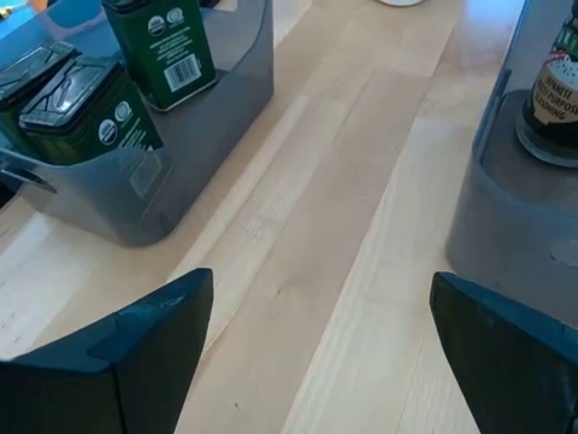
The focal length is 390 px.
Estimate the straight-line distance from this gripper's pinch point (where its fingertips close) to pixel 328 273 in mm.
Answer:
110

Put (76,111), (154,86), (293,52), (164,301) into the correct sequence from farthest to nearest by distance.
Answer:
(293,52)
(154,86)
(76,111)
(164,301)

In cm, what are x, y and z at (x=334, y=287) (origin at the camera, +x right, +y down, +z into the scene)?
(2.5, 3.8, 21.3)

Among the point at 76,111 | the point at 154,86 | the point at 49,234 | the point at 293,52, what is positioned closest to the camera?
the point at 76,111

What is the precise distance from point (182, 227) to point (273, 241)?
60 millimetres

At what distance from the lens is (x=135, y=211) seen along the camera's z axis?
0.211m

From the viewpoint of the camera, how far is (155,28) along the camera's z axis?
10.18 inches

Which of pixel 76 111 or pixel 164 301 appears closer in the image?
pixel 164 301

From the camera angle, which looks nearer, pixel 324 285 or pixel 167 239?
pixel 324 285

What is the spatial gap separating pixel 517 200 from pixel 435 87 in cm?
18.7

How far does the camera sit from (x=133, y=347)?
0.063 meters

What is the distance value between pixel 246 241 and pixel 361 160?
96 mm

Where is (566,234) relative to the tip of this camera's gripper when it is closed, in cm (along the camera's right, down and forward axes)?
(9.4, -1.4, 3.5)

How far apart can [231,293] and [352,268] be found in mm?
69

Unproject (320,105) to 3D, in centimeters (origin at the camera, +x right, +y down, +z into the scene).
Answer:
(2.5, -8.6, 30.2)

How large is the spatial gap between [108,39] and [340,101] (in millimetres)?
190

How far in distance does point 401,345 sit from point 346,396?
3.7 cm

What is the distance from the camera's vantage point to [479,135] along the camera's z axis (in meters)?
0.162

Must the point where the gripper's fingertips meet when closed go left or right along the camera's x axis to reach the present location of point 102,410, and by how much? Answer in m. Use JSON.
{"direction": "left", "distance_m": 0.036}

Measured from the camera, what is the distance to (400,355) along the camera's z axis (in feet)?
0.621

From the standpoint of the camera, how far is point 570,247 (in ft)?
0.490

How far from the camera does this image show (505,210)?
0.494 feet

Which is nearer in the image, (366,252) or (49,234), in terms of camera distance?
(366,252)

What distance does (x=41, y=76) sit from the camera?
20.6 cm

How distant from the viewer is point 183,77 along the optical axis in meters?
0.294

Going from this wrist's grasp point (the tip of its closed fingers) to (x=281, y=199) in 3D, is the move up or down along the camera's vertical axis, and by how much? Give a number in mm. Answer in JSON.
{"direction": "up", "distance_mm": 31}

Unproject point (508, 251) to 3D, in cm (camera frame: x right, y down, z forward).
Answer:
(9.5, 1.5, 16.9)
